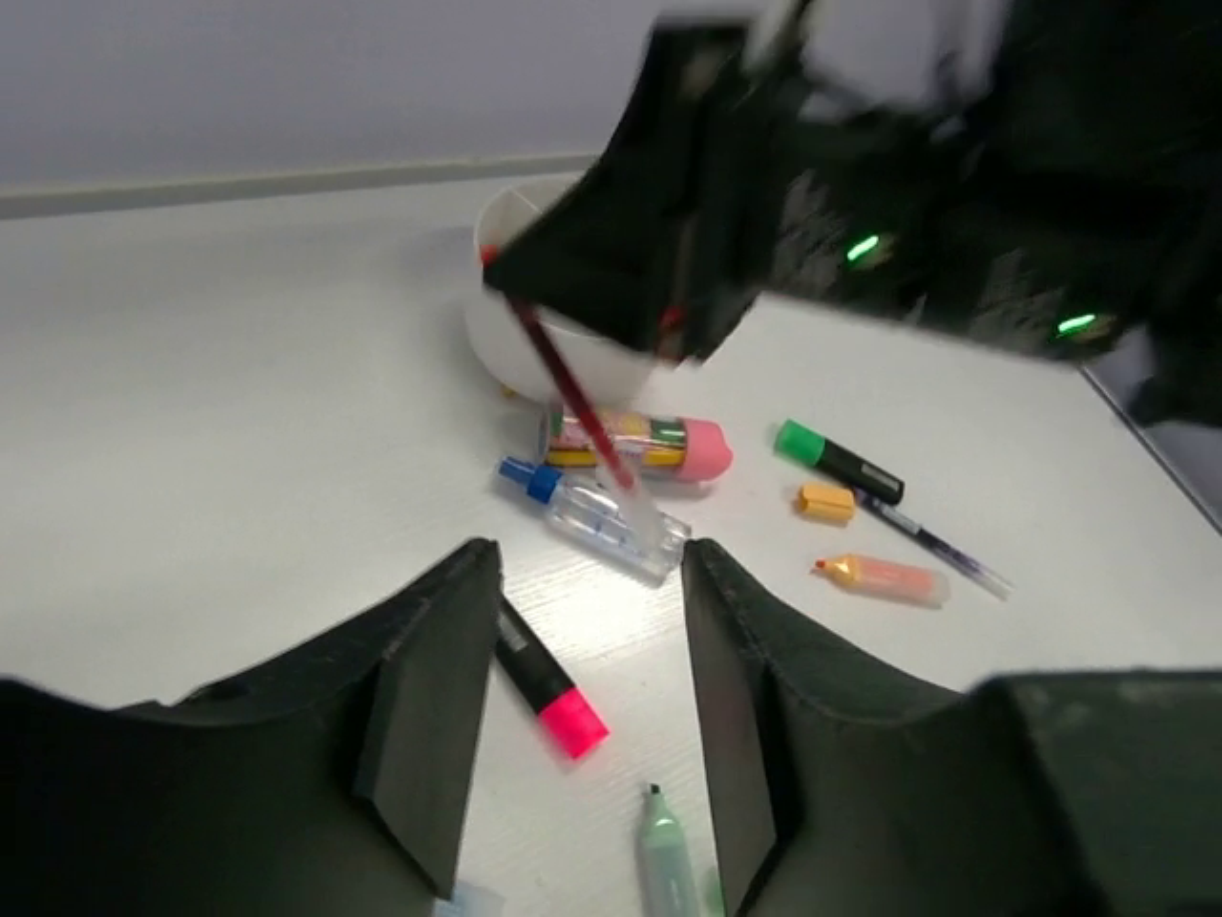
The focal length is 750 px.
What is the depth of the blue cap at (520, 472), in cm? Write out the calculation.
True size ~ 3.8 cm
Endpoints: (501, 463), (554, 489)
Size in the image = sqrt((554 - 501)**2 + (489 - 463)**2) = 59 px
Depth = focal length * true size / size in the image = 750 * 3.8 / 59 = 48.3 cm
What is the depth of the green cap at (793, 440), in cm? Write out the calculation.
True size ~ 3.5 cm
Endpoints: (777, 433), (821, 452)
Size in the image = sqrt((821 - 777)**2 + (452 - 433)**2) = 48 px
Depth = focal length * true size / size in the image = 750 * 3.5 / 48 = 54.7 cm
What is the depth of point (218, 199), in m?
0.55
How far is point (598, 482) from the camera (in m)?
0.49
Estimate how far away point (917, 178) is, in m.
0.20
